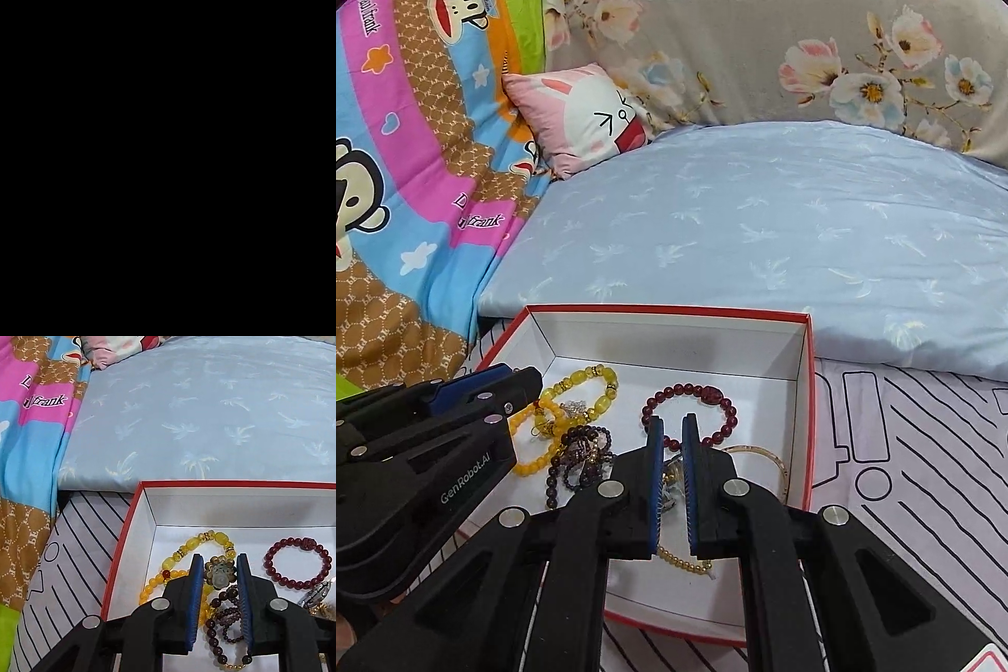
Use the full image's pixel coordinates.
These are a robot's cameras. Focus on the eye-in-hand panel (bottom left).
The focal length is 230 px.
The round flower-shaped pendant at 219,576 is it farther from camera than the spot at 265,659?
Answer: no
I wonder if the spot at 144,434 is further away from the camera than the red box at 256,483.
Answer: yes
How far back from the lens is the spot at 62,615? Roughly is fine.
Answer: 194 millimetres
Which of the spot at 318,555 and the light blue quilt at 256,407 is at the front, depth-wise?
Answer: the spot at 318,555
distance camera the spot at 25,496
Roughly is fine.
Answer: 268 millimetres
